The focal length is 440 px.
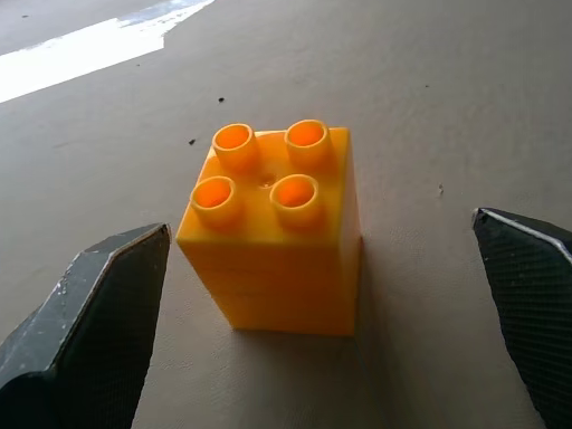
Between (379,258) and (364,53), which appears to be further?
(364,53)

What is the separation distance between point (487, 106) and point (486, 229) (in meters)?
0.075

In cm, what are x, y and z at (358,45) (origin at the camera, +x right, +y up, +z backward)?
(3.3, 7.7, -20.0)

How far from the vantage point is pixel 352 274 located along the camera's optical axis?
0.330 ft

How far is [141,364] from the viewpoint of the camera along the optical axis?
8.1 centimetres

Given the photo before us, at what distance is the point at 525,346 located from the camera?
0.079 meters

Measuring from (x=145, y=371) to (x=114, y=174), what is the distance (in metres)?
0.111

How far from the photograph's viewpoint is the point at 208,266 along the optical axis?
96 mm

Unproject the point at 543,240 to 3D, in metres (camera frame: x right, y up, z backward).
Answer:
(0.044, -0.004, -0.075)

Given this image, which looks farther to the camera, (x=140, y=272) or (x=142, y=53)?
(x=142, y=53)

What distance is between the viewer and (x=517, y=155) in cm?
13.3

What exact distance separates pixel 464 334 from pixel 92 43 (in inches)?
11.10

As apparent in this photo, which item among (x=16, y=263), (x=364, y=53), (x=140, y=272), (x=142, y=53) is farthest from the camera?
(x=142, y=53)

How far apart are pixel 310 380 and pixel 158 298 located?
40mm

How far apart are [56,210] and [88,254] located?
110 millimetres

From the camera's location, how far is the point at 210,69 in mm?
218

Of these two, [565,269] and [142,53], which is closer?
[565,269]

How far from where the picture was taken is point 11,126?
229 mm

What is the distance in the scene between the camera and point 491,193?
0.413ft

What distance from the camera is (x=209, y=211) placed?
8.5cm

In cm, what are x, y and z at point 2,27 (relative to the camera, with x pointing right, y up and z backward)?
(-22.5, 14.9, -34.2)

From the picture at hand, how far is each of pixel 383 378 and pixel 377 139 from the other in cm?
8.2

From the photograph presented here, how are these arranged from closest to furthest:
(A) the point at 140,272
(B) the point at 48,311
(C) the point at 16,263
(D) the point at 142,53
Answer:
(B) the point at 48,311 → (A) the point at 140,272 → (C) the point at 16,263 → (D) the point at 142,53
